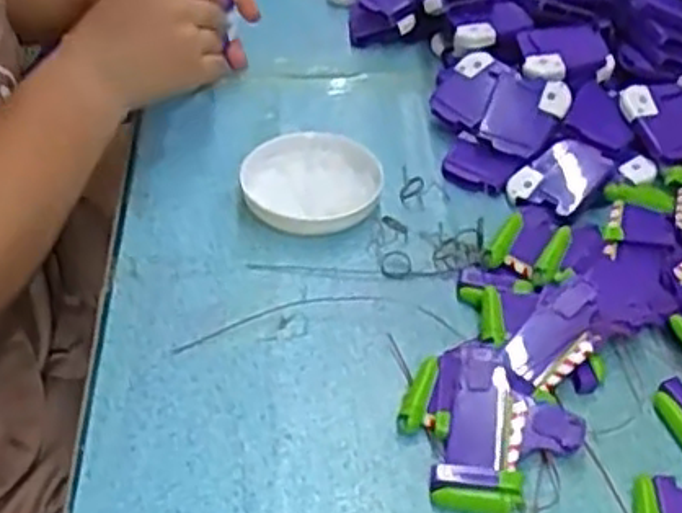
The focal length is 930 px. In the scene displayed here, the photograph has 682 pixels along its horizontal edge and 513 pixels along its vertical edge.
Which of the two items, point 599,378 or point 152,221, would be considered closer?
point 599,378

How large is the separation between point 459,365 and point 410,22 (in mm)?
360

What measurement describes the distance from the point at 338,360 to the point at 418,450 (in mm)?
74

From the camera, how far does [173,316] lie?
1.788 ft

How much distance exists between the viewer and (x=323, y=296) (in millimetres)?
551

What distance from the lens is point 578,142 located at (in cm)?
63.5

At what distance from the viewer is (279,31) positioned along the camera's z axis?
2.533ft

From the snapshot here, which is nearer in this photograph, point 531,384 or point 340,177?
point 531,384

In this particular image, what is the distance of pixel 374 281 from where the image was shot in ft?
1.844

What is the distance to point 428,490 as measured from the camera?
0.454 metres

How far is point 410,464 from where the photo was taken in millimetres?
466

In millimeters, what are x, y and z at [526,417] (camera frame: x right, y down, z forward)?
(94, 82, 469)

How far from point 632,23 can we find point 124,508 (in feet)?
1.599

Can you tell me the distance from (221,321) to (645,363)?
0.793ft

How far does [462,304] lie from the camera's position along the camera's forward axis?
0.551 m

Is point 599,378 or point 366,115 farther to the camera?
point 366,115

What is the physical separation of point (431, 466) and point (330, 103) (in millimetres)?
338

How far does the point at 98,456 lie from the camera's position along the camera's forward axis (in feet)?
1.542

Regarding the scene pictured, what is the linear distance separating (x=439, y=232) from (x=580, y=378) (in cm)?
14.2

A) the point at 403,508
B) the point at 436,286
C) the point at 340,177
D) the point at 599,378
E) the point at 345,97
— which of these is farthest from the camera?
the point at 345,97

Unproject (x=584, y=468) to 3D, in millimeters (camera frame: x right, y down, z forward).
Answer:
(122, 106, 461)

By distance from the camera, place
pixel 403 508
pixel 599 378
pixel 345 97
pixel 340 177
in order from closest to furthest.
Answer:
pixel 403 508, pixel 599 378, pixel 340 177, pixel 345 97

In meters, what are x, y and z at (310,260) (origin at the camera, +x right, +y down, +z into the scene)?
(-0.019, 0.003, 0.575)
